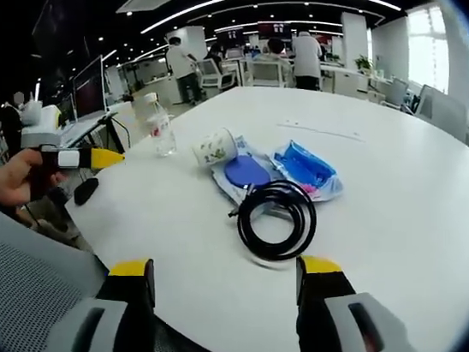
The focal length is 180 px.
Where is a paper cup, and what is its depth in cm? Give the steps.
Pixel: (214, 147)
Edges: (196, 158), (234, 140)
Apparent size = sqrt((234 - 196)^2 + (158 - 140)^2) = 42 px
Real size ≈ 8.4 cm
Depth = focal length * real size / apparent size = 180 * 8.4 / 42 = 36.0 cm
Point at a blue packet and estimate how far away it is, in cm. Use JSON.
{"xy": [306, 168], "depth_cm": 31.2}
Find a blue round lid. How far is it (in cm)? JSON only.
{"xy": [248, 170], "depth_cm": 35.7}
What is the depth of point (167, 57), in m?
2.824
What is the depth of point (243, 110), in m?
0.691
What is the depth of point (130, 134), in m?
1.901
